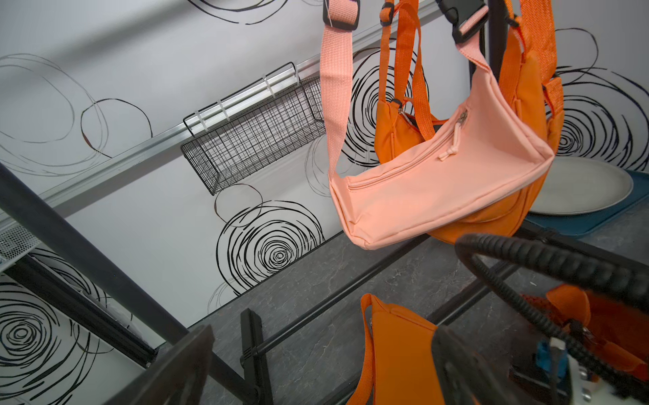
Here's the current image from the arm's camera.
Question: Is the spot at pixel <58, 279> in front of the spot at pixel <461, 160>, as seen from the camera?
Answer: No

Question: is the spot at pixel <350, 384> nearer to camera compared to the spot at pixel <231, 107>
Answer: Yes

Question: Which is closest to the camera between the spot at pixel <277, 328> and the spot at pixel <493, 224>?
Answer: The spot at pixel <493, 224>, by the look of it.

Question: Please compute the straight-line distance between the spot at pixel <231, 107> and the spot at pixel <58, 279>.
Answer: I get 52.6 cm.

Question: If I'm looking through this camera, how far away is the spot at pixel <587, 103>?
Answer: About 51.2 cm from the camera.

Question: Estimate the distance that separates the spot at pixel <461, 160> and the spot at pixel <587, 103>.
Answer: About 49.5 cm apart.

Question: Measure the straight-line distance from the spot at pixel <350, 384> to the spot at pixel <493, 224>.
Answer: ~31.3 cm

